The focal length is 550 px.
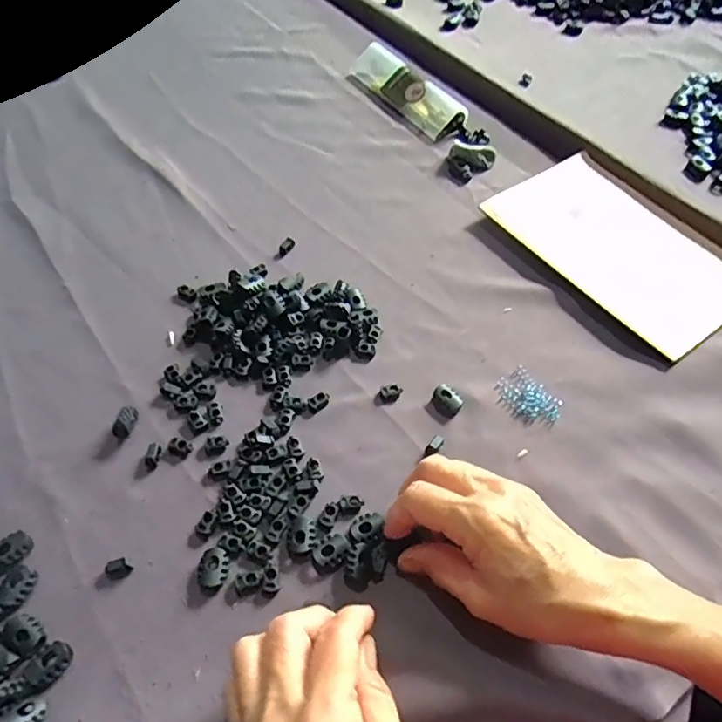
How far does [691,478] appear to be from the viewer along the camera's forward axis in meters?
0.363

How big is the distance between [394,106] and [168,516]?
0.485 m

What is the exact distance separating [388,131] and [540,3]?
0.339 metres

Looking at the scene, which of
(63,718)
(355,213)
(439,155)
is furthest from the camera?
(439,155)

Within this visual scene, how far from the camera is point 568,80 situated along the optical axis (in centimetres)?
63.5

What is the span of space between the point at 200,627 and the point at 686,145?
0.594 metres

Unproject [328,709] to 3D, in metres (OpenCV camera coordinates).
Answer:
(-0.013, 0.138, 0.220)

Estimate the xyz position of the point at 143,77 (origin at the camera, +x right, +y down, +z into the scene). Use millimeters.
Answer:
(-241, -314, 614)

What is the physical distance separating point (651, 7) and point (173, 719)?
0.915 m

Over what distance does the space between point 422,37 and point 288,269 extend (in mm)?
389

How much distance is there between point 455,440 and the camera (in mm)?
382

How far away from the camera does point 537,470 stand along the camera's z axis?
0.369 metres

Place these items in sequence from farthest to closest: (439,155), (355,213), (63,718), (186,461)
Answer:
(439,155)
(355,213)
(186,461)
(63,718)

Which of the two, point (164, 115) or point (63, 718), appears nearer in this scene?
point (63, 718)

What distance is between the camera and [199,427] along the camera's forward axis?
0.370 m

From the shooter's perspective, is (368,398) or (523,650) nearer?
(523,650)

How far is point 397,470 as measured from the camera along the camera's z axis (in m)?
0.362

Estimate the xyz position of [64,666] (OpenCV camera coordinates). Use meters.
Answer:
(-0.154, 0.159, 0.288)

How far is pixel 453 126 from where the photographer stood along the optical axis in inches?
22.82

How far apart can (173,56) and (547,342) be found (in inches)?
21.08

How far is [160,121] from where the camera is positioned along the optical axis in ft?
1.894

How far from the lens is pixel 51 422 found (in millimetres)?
372

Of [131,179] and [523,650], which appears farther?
[131,179]
